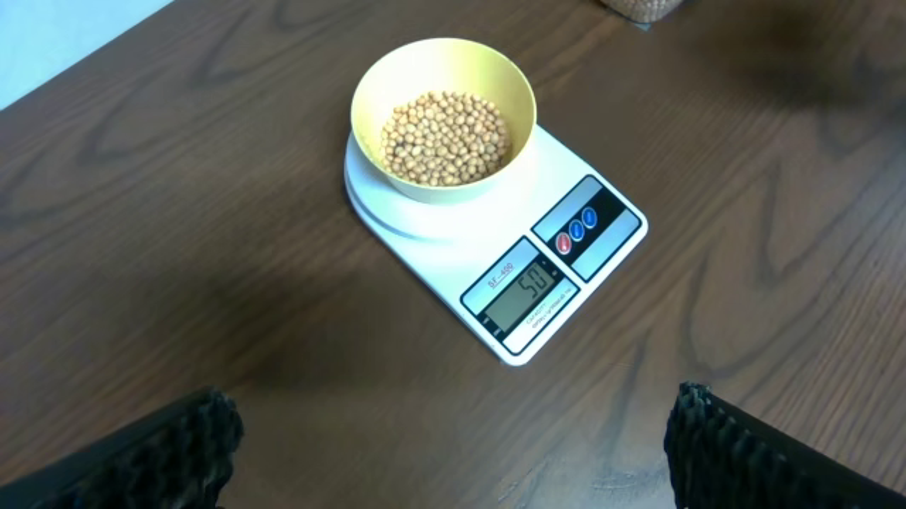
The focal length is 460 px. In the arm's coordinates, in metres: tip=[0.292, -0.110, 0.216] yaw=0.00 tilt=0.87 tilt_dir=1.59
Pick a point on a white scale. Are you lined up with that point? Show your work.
White scale: pixel (514, 252)
Where the gripper would land if lowered straight down: (462, 443)
Gap right in the picture ≈ 0.037 m
Gap up in the picture ≈ 0.124 m
Picture right, in the arm's axes = (cos(yaw), sin(yaw)) = (cos(0.00), sin(0.00)) = (1.000, 0.000)
Picture up, in the arm's axes = (-sin(yaw), cos(yaw)) = (0.000, 1.000)
Move = gap right × picture right + gap up × picture up = 0.037 × (1.000, 0.000) + 0.124 × (0.000, 1.000) = (0.037, 0.124) m
New position = tip + move = (0.292, -0.110) + (0.037, 0.124) = (0.329, 0.014) m
Distance to move = √(0.037² + 0.124²) = 0.129 m
Lined up (within 0.02 m)? 0.129 ≥ 0.02, so no
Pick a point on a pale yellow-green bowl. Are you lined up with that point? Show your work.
Pale yellow-green bowl: pixel (435, 64)
Where the gripper would land if lowered straight down: (462, 443)
Gap right in the picture ≈ -0.019 m
Gap up in the picture ≈ 0.248 m
Picture right, in the arm's axes = (cos(yaw), sin(yaw)) = (cos(0.00), sin(0.00)) = (1.000, 0.000)
Picture up, in the arm's axes = (-sin(yaw), cos(yaw)) = (0.000, 1.000)
Move = gap right × picture right + gap up × picture up = -0.019 × (1.000, 0.000) + 0.248 × (0.000, 1.000) = (-0.019, 0.248) m
New position = tip + move = (0.292, -0.110) + (-0.019, 0.248) = (0.273, 0.138) m
Distance to move = √((-0.019)² + 0.248²) = 0.249 m
Lined up (within 0.02 m)? 0.249 ≥ 0.02, so no
